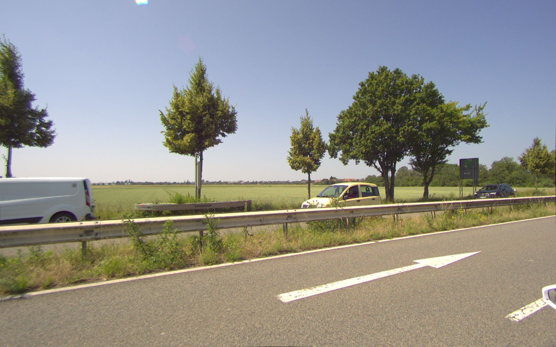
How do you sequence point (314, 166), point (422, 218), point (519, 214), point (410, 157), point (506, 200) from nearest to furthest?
point (422, 218), point (519, 214), point (506, 200), point (314, 166), point (410, 157)

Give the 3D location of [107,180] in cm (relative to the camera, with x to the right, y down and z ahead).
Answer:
(-607, 18, 1006)

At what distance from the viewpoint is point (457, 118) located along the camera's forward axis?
92.6ft

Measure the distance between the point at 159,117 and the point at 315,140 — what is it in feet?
40.2

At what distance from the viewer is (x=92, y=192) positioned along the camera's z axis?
9.76m

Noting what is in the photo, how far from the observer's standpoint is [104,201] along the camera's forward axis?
9.86 metres

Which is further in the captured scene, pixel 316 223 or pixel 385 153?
pixel 385 153

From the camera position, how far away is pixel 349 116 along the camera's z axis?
3041 cm

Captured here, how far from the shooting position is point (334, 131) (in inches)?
1173

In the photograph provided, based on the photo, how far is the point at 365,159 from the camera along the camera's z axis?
31081 millimetres

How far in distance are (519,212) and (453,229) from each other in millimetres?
5990

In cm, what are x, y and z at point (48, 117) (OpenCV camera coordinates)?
(-1343, -323, 1656)

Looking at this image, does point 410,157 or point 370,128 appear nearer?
point 370,128

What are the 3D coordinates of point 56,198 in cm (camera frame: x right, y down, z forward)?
(-722, 71, 922)

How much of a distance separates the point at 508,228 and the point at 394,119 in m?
21.5

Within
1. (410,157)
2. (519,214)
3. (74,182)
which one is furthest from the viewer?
(410,157)

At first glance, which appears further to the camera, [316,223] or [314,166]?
[314,166]

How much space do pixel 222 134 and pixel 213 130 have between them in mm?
1246

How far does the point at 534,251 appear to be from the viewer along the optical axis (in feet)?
19.3

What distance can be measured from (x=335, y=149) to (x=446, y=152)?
44.1 ft

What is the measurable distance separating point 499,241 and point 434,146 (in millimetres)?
27294

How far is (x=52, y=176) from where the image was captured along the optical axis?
938 cm

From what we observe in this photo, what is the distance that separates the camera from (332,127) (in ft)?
98.0
